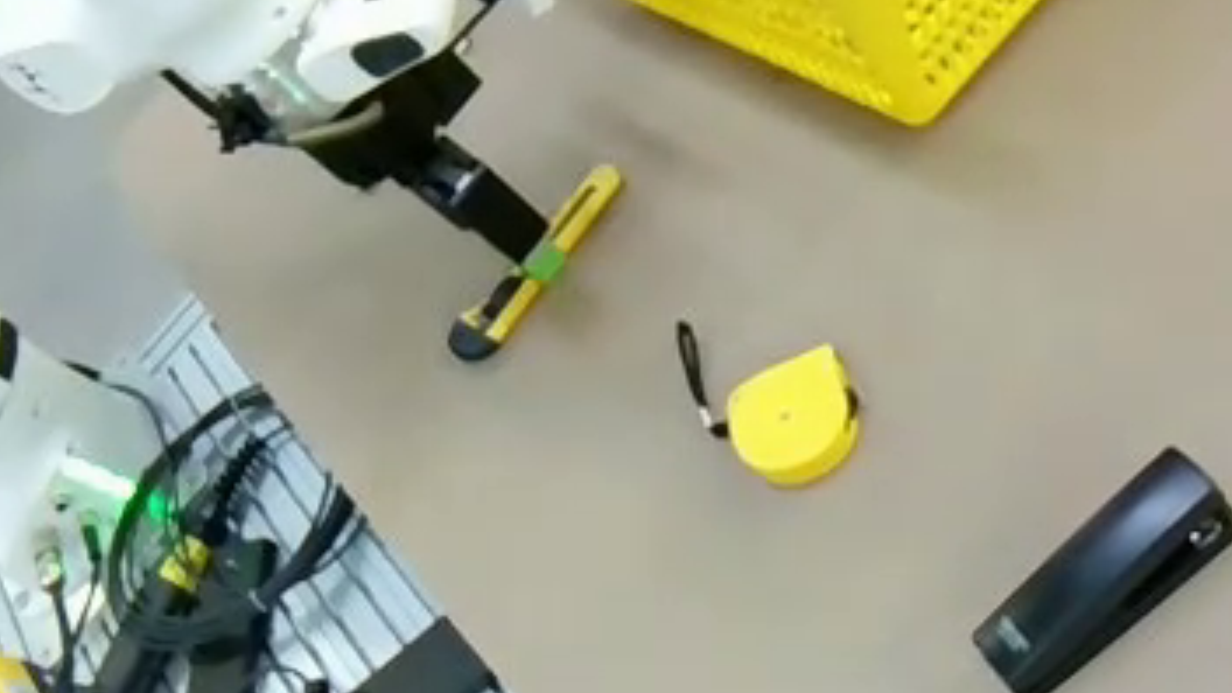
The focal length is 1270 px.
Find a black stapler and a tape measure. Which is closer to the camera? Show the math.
Black stapler: pixel (1167, 523), depth ≈ 46.5 cm
Tape measure: pixel (792, 418), depth ≈ 59.3 cm
Comparison: 46.5 < 59.3
Closer: black stapler
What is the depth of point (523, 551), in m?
0.653
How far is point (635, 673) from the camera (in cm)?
59.0
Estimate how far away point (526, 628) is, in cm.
62.7
